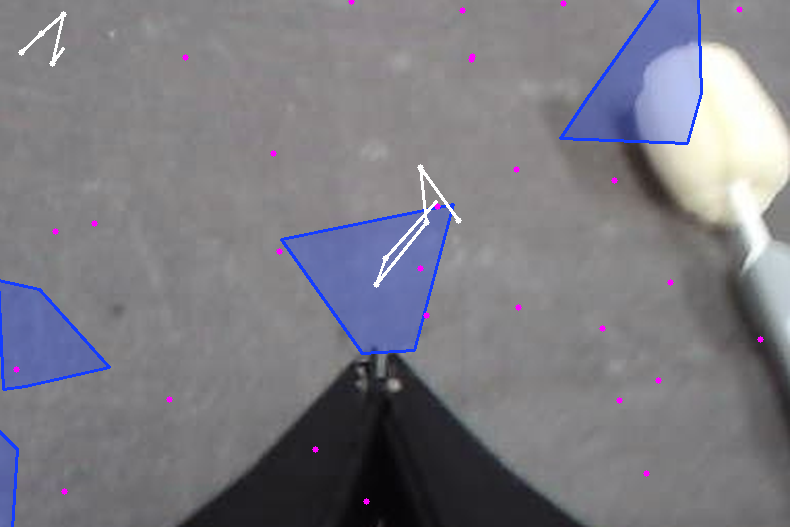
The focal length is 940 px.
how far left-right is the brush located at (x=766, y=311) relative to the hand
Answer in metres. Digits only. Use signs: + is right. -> 0.141
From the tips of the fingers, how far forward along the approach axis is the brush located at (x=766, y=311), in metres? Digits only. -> 0.190
